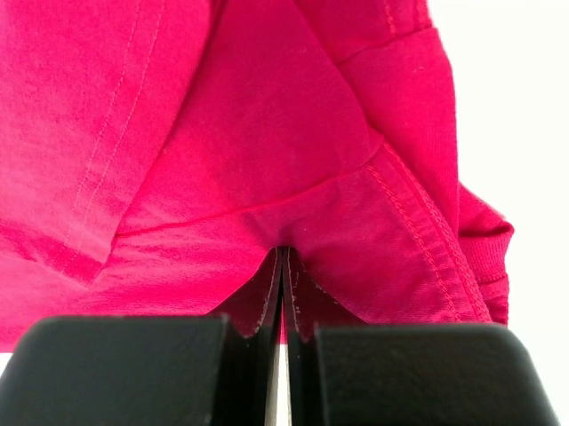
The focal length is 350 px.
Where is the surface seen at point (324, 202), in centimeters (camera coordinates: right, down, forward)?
(1.4, -0.5, 12.5)

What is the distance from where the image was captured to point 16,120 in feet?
0.417

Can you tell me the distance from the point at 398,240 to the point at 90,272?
151 mm

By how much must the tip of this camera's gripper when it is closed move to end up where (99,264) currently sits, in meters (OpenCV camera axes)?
(-0.092, 0.006, 0.023)

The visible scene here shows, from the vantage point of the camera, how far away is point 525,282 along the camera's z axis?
13.5 cm

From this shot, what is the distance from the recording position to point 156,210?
0.145 metres

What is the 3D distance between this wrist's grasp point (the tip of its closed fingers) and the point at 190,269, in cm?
4.8

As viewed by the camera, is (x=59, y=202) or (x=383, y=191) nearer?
(x=383, y=191)

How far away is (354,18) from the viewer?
0.095 meters

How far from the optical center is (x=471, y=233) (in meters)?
0.125

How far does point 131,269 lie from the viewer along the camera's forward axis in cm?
17.4

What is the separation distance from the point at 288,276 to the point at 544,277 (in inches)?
4.01

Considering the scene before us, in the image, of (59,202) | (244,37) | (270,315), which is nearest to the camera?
(270,315)

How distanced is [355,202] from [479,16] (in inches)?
2.50

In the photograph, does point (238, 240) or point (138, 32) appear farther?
point (238, 240)

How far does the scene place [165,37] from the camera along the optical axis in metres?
0.102

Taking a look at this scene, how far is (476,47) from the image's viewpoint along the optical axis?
3.80 inches

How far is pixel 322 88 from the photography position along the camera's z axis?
105mm

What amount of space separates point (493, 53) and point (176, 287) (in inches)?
6.41

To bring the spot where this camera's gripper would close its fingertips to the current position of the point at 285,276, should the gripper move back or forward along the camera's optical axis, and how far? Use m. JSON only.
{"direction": "back", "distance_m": 0.041}

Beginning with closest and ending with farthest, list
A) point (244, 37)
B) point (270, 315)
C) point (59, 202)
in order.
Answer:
point (270, 315) < point (244, 37) < point (59, 202)

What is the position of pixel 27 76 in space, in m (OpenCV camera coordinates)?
(-0.088, -0.048, 0.116)

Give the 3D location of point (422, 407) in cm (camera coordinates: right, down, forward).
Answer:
(1.2, 1.6, 2.9)

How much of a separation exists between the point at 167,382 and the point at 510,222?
130 mm

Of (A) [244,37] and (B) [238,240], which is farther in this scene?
(B) [238,240]

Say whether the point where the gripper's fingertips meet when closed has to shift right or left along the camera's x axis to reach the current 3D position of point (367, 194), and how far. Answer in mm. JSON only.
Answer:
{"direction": "right", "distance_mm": 29}
